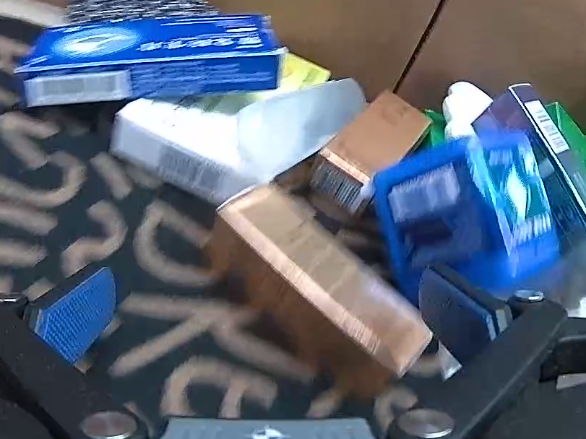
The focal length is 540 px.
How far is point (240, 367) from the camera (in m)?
0.167
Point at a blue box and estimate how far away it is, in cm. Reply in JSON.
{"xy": [191, 55], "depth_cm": 21.7}
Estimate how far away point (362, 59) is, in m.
0.309
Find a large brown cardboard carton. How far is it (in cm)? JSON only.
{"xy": [339, 316], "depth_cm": 16.1}
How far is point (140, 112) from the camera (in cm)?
21.2
